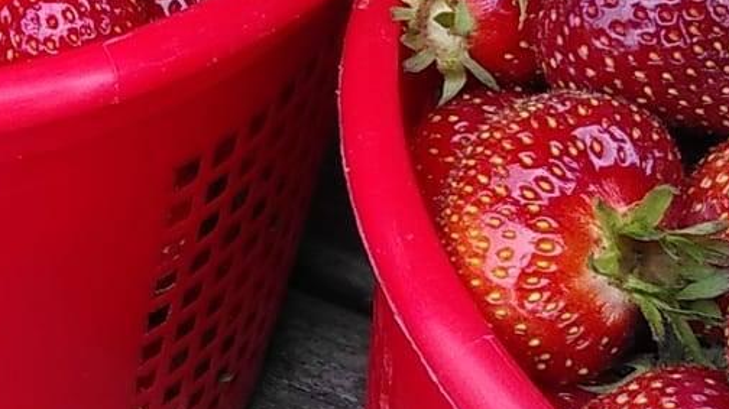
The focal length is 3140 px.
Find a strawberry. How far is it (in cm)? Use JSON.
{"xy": [572, 231], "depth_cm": 53.4}
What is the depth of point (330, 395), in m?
0.69
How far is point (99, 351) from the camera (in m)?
0.60
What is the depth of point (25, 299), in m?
0.58
